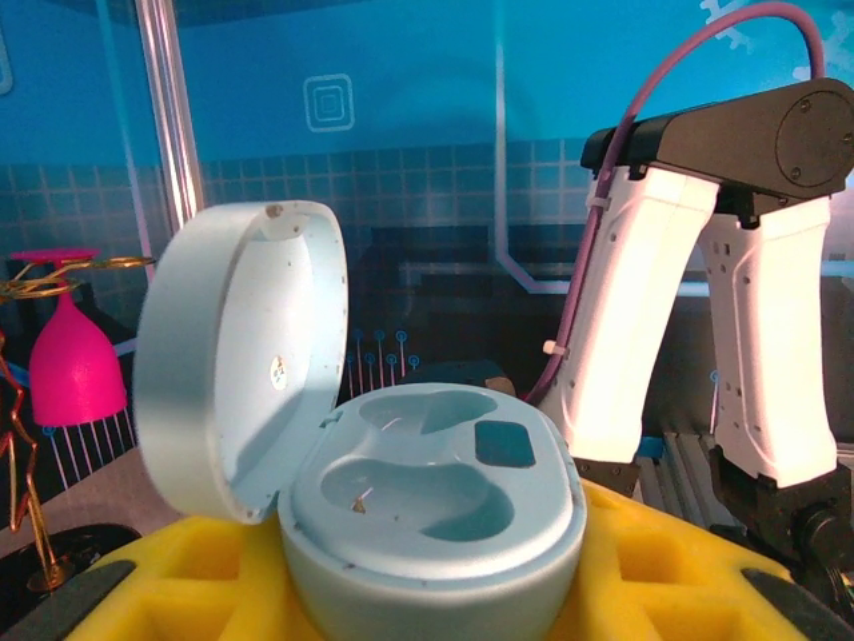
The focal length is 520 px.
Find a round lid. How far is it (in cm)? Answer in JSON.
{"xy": [242, 339], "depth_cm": 7.4}
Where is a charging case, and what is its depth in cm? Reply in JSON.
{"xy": [429, 500], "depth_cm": 6.8}
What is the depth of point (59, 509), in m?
0.618
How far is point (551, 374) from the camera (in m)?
0.347
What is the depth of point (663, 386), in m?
0.708
